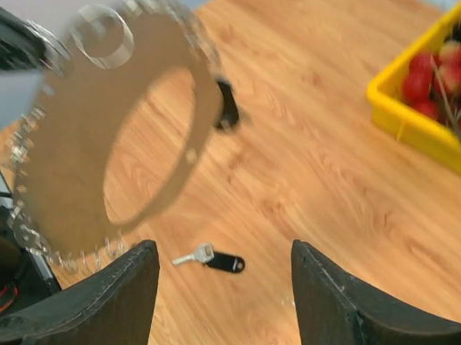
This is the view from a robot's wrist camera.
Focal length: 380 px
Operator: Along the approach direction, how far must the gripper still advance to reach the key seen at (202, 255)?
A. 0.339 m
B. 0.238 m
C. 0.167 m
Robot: C
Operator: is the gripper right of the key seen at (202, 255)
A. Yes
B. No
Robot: A
